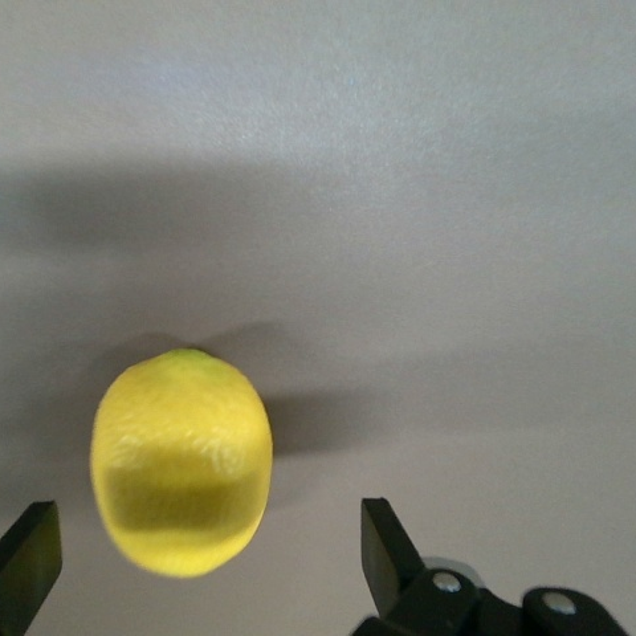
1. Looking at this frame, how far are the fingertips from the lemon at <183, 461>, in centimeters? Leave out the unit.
2.5
